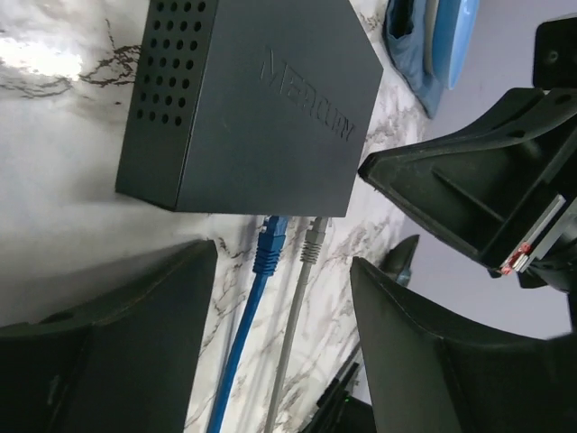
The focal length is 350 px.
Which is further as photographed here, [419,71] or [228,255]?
[419,71]

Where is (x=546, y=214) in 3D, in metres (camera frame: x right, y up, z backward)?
(0.129, 0.003, -0.176)

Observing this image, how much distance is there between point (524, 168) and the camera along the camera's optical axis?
0.610 feet

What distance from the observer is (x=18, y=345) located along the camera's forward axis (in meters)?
0.05

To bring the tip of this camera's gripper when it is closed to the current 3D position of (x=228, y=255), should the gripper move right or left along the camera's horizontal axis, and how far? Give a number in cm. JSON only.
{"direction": "left", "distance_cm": 2.3}

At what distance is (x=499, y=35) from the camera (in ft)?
2.00

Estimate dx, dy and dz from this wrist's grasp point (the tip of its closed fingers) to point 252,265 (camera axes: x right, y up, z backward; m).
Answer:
(-0.014, -0.006, -0.043)

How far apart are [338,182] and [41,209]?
0.489 feet

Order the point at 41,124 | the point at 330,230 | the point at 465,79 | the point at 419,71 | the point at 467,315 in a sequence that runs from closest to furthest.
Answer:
1. the point at 41,124
2. the point at 330,230
3. the point at 419,71
4. the point at 465,79
5. the point at 467,315

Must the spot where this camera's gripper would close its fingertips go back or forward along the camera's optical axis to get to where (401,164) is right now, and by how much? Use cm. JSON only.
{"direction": "forward", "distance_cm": 2.1}

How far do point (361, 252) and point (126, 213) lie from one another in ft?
1.11

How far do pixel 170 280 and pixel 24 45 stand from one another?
0.235 ft

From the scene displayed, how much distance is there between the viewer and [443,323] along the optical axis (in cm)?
7.7

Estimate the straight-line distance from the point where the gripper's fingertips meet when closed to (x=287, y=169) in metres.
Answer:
0.04

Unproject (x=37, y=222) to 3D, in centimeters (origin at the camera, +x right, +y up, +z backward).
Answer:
(-6.3, 0.0, -8.7)

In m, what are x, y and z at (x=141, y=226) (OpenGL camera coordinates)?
(-0.050, -0.002, -0.117)

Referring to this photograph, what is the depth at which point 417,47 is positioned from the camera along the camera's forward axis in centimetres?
35.8

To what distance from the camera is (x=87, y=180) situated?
0.317 feet

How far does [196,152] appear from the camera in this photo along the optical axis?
9.6 cm

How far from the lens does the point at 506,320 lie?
0.66 meters

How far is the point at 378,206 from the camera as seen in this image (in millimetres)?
440

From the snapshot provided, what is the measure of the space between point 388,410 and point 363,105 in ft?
0.54

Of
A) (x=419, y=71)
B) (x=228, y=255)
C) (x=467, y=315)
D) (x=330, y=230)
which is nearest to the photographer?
(x=228, y=255)

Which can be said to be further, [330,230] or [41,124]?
[330,230]

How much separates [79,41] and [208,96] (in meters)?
0.03

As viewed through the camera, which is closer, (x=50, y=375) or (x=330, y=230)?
(x=50, y=375)
